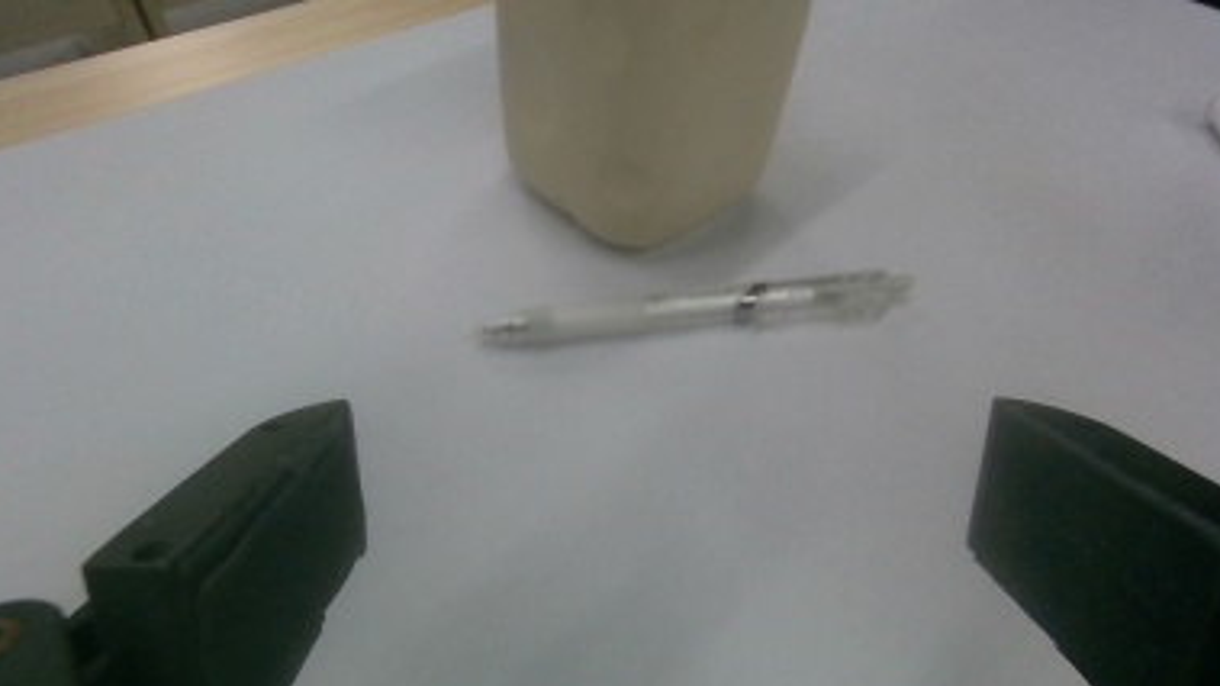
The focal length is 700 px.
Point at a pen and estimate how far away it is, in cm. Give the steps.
Location: (851, 297)
Opposite edges: (490, 323), (907, 293)
Apparent span = √((907 − 490)² + (323 − 293)²) = 418 px
Physical span ≈ 14.7 cm
Distance from the camera = focal length × physical span / apparent span = 700 × 14.7 / 418 = 24.6 cm
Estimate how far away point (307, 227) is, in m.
0.251
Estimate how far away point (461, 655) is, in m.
0.163
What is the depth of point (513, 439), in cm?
20.1
